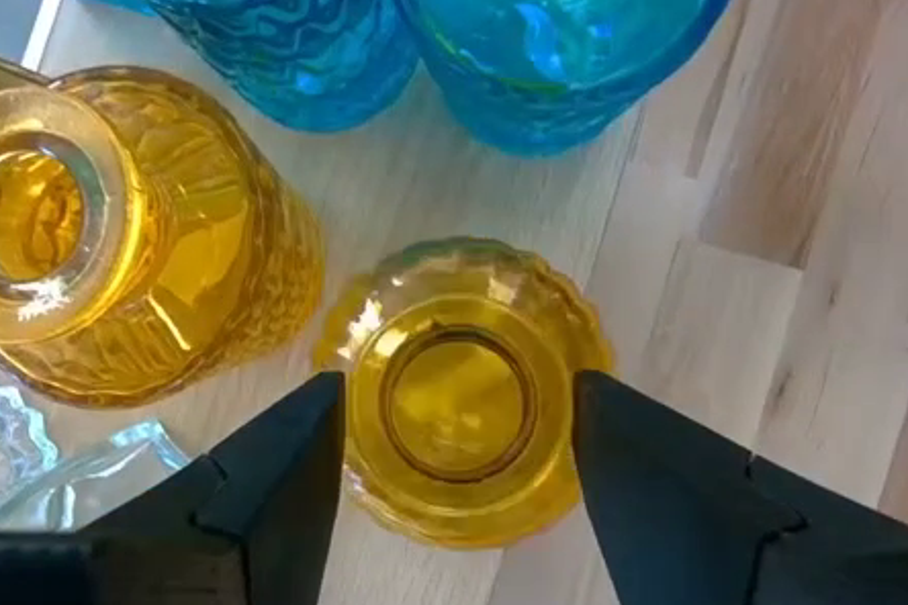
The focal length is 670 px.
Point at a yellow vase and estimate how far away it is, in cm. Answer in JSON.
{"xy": [113, 242], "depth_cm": 10.9}
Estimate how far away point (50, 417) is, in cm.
21.4
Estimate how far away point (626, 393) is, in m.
0.094
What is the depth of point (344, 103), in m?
0.189
